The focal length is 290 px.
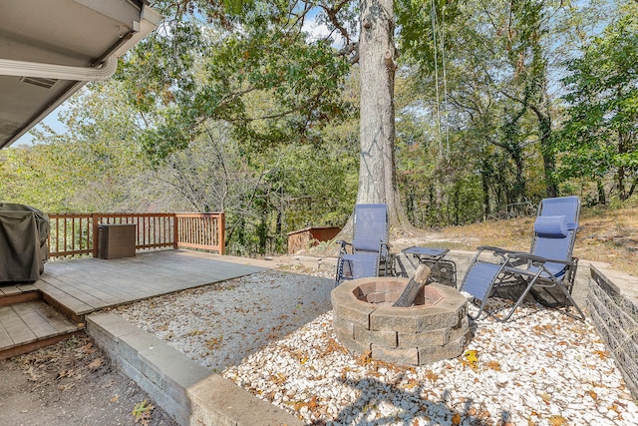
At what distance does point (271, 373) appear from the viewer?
1919 millimetres

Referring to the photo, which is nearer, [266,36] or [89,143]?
[266,36]

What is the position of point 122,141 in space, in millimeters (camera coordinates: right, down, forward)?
(-7077, -2580, 10594)

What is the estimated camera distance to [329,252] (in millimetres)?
4980

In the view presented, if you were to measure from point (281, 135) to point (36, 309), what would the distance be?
6565 mm

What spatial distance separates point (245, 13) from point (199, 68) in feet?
11.2

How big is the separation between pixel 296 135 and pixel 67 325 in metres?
6.96

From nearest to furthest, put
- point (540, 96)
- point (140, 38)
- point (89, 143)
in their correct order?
point (140, 38)
point (540, 96)
point (89, 143)

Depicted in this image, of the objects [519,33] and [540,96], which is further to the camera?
[540,96]

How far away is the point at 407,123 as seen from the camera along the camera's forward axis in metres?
11.6

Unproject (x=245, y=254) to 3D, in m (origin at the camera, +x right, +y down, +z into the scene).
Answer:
(-3.19, 1.82, 12.83)

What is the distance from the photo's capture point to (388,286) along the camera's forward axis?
2717mm

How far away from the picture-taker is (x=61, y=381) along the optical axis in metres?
2.28

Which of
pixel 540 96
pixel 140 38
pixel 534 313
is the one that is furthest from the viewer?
pixel 540 96

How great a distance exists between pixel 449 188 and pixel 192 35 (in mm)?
9802

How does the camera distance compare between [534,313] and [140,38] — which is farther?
[534,313]

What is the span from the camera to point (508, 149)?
998 centimetres

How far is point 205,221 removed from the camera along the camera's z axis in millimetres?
6711

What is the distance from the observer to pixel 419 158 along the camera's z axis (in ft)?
37.8

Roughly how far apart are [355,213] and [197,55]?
6804 millimetres

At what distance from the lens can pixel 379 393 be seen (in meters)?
1.68

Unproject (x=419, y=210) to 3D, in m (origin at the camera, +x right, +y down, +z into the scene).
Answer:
(4.52, -0.13, 13.29)

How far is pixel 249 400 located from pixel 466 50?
36.1 ft
